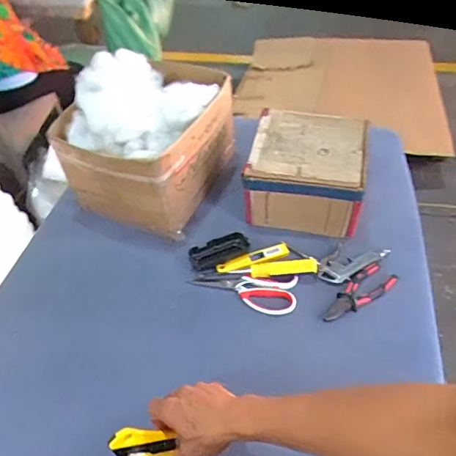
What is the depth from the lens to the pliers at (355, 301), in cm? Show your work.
Opposite edges: (323, 320), (394, 274)
True size parallel to the image plane ≈ 14.3 cm
Apparent size = sqrt((394 - 323)^2 + (320 - 274)^2) = 85 px
Focal length ≈ 430 px
Depth = focal length * true size / apparent size = 430 * 14.3 / 85 = 72.3 cm
